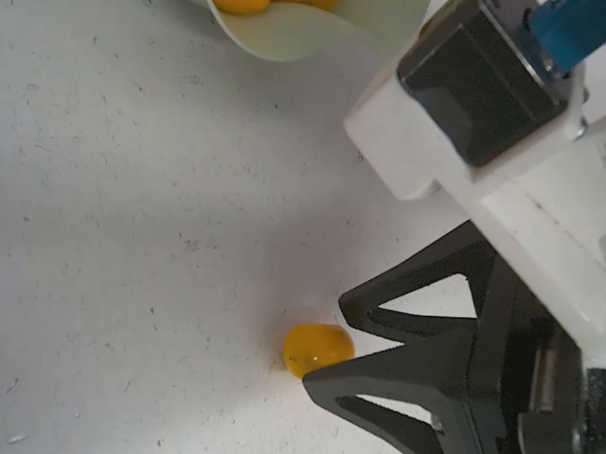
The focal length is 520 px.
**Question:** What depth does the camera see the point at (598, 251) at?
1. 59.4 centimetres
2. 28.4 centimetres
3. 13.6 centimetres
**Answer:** 3

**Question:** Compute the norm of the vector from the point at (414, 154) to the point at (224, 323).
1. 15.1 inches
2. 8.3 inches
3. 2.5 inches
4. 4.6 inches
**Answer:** 4

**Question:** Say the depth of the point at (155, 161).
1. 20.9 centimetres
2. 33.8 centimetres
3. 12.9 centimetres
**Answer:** 1

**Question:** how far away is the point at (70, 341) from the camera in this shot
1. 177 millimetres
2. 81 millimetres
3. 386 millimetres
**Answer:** 1

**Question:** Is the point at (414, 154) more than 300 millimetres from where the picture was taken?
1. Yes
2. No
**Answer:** 2

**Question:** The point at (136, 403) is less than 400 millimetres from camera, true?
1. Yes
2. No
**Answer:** 1

